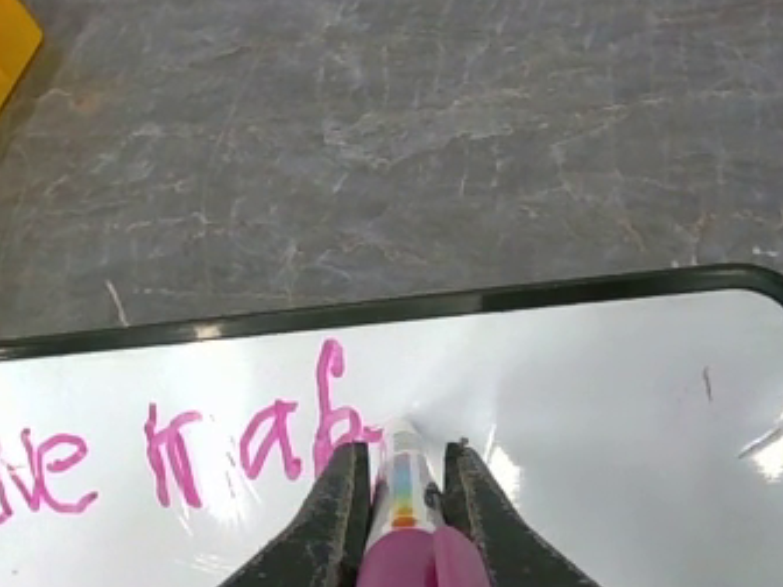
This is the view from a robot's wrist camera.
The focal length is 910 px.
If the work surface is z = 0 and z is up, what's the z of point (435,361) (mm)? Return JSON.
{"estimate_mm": 137}
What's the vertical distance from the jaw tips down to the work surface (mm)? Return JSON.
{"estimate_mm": 188}
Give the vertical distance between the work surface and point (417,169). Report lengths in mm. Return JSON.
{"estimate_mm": 0}
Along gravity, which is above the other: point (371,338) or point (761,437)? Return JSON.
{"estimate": "point (371,338)"}
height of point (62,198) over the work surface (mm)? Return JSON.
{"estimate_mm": 0}
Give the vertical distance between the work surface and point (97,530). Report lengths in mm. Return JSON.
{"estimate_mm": 117}
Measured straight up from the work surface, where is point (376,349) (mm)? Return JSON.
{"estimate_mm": 139}
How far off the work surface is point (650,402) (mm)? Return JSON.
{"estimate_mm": 127}
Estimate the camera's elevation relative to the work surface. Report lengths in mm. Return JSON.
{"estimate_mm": 322}
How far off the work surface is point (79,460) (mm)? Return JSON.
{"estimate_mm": 128}
